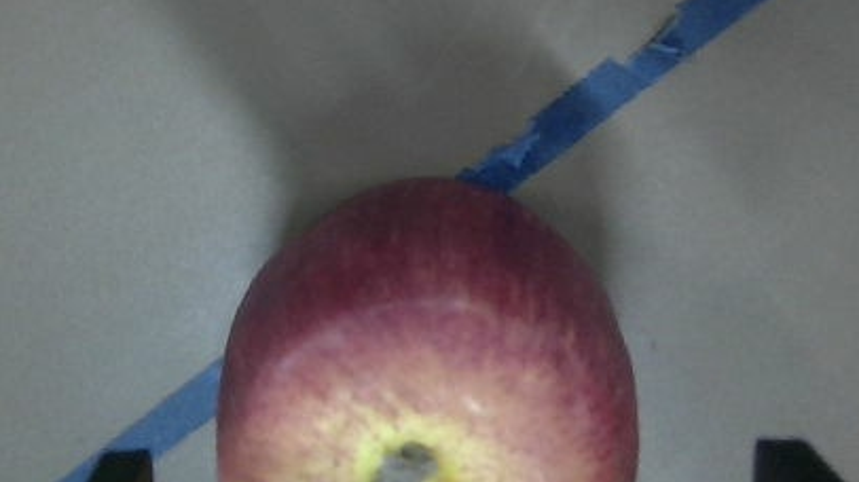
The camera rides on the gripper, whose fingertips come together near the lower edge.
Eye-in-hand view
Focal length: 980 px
Q1. Exercise: find the lateral displacement from the fingertips to the apple. In centimeters, please. Positive means left.
A1. 0.3

Q2. Does the hand have to go higher or lower in its camera image to point at the apple?
A2. up

